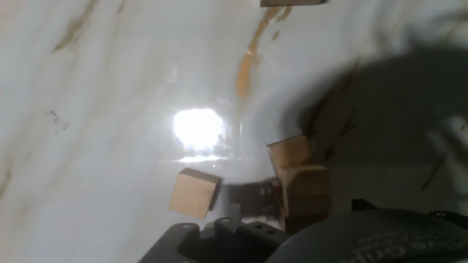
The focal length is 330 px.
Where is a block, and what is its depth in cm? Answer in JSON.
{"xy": [195, 185], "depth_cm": 24.9}
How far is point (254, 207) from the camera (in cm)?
27.8
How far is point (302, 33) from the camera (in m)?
0.28
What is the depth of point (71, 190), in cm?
27.9
